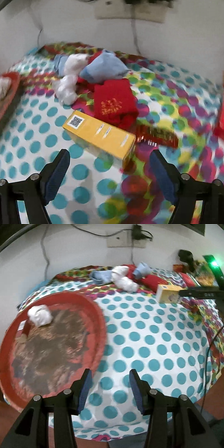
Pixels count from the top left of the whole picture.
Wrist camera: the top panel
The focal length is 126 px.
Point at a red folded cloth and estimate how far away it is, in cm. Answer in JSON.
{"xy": [114, 103], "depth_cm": 17.4}
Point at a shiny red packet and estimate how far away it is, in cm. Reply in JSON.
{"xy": [157, 136], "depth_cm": 16.4}
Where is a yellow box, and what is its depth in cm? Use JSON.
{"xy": [101, 136], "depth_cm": 13.6}
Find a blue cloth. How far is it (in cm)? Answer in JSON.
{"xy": [103, 66], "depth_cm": 19.6}
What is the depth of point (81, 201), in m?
0.14
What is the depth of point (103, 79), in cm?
21.2
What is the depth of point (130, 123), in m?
0.19
